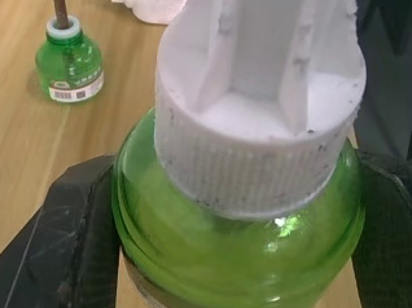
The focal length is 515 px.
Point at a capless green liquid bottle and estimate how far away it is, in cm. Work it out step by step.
Position in the image: (69, 58)
Edge pixels: (37, 49), (93, 41)
Size in the image = √((93 - 37)² + (49 - 41)²) = 57 px
True size ≈ 3.6 cm
Depth = focal length × true size / size in the image = 515 × 3.6 / 57 = 32.5 cm
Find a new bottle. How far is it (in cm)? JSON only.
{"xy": [236, 233], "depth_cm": 7.0}
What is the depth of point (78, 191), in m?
0.076
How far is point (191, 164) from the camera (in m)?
0.065
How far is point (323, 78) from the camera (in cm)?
6.0
